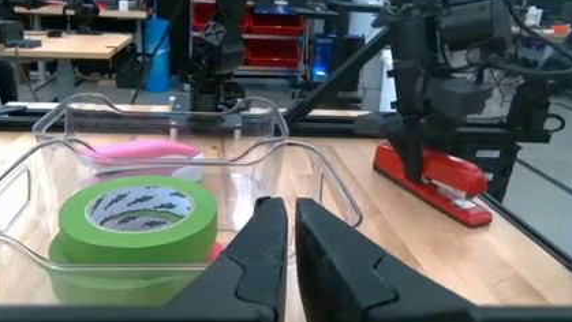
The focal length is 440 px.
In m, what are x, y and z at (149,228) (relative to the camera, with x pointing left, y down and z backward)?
(0.103, 0.051, -0.328)

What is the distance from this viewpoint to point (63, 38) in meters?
2.23

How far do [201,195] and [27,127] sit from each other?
501 millimetres

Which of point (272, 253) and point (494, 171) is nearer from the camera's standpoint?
point (272, 253)

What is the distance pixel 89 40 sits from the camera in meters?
2.25

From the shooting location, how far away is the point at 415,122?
55.7cm

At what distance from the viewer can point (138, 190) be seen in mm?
370

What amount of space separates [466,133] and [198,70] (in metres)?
0.49

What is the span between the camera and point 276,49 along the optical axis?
356.4cm

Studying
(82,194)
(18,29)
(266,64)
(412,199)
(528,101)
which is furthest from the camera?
(266,64)

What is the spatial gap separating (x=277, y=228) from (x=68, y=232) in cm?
26.3

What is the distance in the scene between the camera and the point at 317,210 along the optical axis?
9.6 centimetres

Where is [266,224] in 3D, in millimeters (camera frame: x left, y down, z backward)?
(4, 13, -89)

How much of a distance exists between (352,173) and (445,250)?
0.20 metres

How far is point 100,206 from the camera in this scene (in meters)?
0.34

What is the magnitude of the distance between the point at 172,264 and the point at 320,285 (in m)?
0.24

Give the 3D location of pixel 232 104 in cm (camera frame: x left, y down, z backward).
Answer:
(9.2, -9.7, -74.9)

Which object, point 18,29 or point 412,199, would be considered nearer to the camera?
point 412,199

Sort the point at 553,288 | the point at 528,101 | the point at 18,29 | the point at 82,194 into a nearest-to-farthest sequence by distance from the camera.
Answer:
the point at 82,194, the point at 553,288, the point at 528,101, the point at 18,29

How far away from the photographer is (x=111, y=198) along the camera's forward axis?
354 mm

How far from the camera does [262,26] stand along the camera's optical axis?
3.45 meters

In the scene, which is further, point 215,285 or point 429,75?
point 429,75

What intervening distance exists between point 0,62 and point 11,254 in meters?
2.16
